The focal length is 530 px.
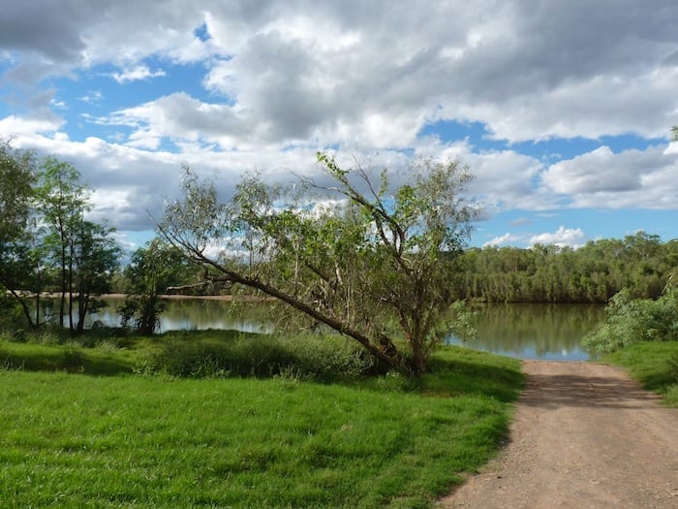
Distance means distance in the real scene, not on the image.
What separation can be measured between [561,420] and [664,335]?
1644cm

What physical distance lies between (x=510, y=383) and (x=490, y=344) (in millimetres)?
17947

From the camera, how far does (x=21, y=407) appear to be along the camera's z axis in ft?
27.6

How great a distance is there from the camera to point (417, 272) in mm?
14211

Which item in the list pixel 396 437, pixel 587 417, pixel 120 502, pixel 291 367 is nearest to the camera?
pixel 120 502

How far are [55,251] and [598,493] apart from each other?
93.9ft

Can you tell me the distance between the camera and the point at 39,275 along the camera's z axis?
27.5 meters

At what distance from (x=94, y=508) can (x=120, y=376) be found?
8340mm

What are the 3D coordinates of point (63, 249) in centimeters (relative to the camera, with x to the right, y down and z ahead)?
(-1454, -26, 2805)

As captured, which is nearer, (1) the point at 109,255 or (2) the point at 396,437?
(2) the point at 396,437

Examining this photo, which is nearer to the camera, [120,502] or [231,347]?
[120,502]

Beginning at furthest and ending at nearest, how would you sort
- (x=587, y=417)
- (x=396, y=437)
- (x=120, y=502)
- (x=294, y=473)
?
(x=587, y=417) → (x=396, y=437) → (x=294, y=473) → (x=120, y=502)

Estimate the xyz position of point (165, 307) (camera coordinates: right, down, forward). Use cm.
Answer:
(-997, 305, 3048)

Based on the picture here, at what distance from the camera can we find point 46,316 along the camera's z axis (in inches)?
1176

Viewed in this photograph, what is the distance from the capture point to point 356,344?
15.1 metres

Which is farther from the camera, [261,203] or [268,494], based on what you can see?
[261,203]

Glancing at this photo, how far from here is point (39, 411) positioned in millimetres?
8203

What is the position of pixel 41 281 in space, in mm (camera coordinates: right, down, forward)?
(-15676, 1427, 27984)

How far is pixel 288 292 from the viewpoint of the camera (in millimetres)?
15406

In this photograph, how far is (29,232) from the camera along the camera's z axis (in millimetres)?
27250

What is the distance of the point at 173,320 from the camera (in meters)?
46.3

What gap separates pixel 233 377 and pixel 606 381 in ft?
35.9

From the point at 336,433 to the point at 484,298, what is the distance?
7389 centimetres
